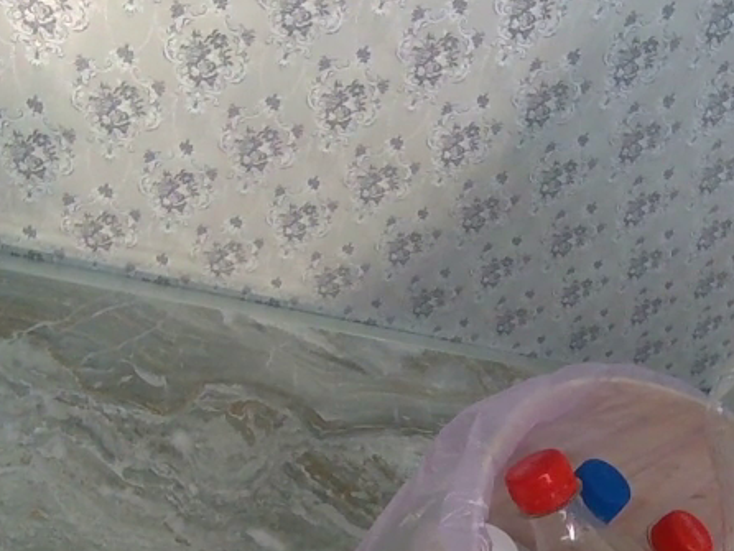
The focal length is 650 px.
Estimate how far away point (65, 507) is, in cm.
45.8
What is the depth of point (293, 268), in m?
0.685
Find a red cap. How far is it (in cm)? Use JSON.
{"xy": [543, 484], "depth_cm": 28.1}
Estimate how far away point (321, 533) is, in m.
0.534
